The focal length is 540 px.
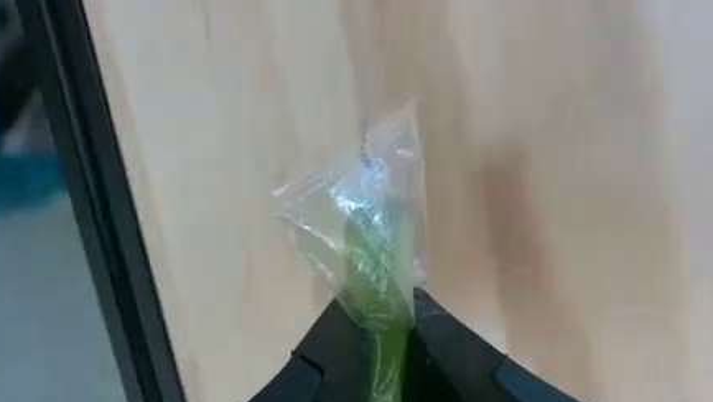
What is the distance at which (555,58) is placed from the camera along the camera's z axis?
5.04 inches

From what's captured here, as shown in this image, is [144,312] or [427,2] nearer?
[427,2]

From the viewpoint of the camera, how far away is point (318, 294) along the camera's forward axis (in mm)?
147

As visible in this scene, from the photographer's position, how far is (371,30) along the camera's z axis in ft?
0.441

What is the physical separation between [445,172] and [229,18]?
0.068 m

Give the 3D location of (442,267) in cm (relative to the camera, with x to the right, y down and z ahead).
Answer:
(2.2, 1.8, 14.0)

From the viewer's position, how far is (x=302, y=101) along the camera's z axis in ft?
0.459

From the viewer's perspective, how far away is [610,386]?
0.447 feet

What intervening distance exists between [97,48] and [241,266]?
7.2cm

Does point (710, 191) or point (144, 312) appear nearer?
point (710, 191)

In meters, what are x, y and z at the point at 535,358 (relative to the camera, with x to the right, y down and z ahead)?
(0.047, 0.041, 0.138)

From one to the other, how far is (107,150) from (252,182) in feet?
0.145

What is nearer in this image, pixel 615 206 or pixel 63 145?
pixel 615 206

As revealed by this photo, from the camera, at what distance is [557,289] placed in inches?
5.32

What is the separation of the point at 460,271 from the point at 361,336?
0.209ft

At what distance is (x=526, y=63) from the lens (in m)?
0.129

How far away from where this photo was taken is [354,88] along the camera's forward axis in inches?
5.40

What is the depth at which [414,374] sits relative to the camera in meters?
0.082

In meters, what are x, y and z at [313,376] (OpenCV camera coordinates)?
(-0.006, 0.023, 0.068)

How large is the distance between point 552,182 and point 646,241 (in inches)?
1.05

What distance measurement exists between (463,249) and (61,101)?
11.9 cm
